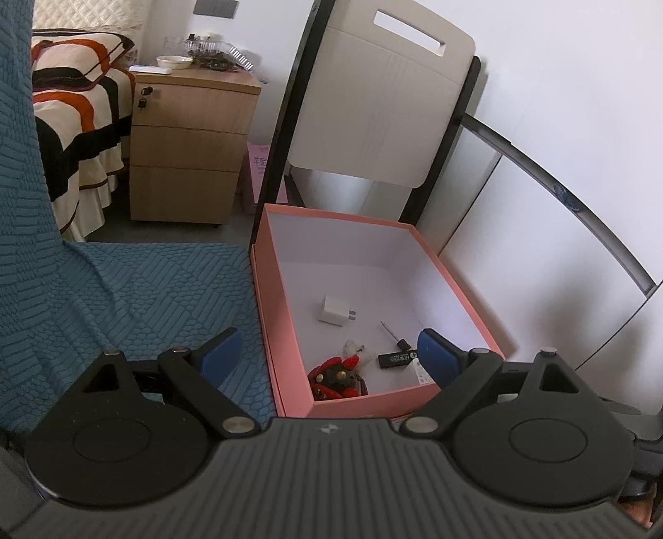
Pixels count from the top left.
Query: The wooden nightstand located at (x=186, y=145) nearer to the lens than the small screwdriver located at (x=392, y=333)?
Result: no
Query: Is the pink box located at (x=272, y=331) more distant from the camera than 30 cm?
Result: yes
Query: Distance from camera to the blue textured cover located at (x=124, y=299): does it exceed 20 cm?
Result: yes
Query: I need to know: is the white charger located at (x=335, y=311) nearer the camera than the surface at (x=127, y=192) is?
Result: yes
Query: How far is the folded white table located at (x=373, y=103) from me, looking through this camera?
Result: 46.7 cm
